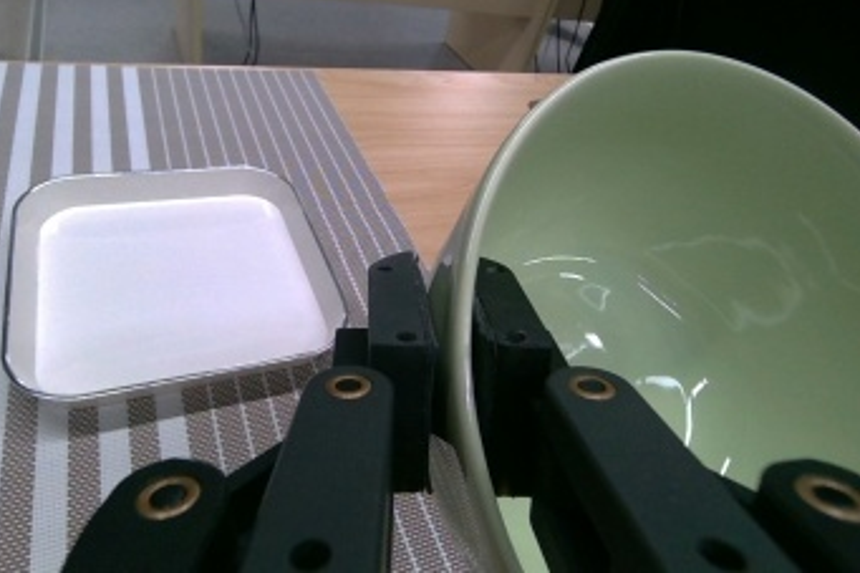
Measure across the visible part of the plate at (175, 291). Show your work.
Physical size ~ 15.0 cm
Opposite edges: (8, 293), (330, 276)
Apparent size = sqrt((330 - 8)**2 + (293 - 276)**2) = 322 px
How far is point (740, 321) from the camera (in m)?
0.148
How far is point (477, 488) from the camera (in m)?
0.070
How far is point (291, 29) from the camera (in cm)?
213.3
